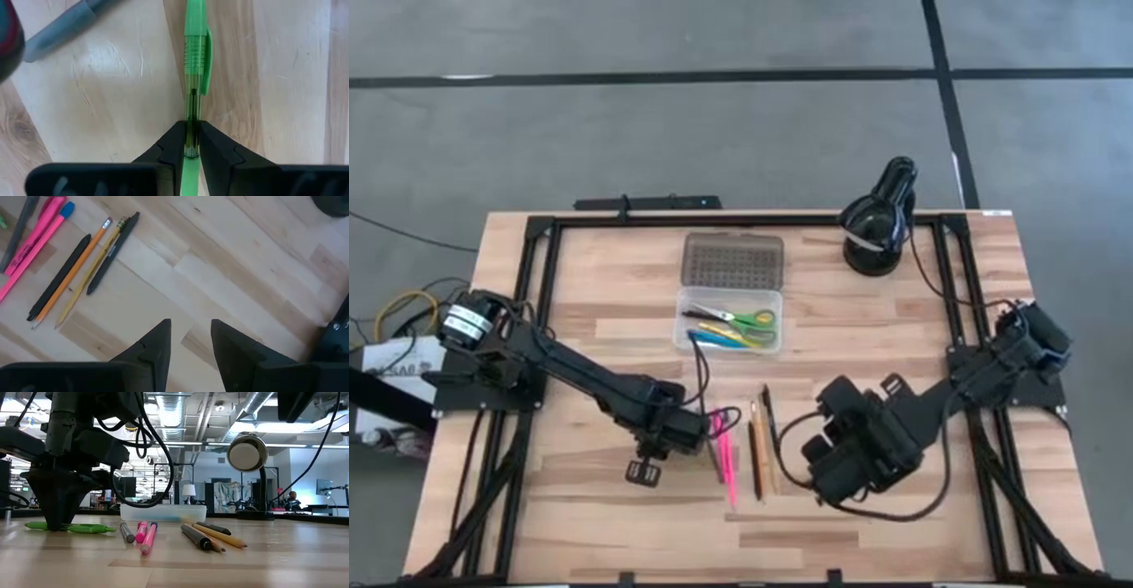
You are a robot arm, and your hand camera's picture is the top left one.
The green pen at column 195, row 49 lies at roughly 81mm from the camera.
In the gripper frame, the vertical correction needed to align with the green pen at column 195, row 49 is 49mm up.
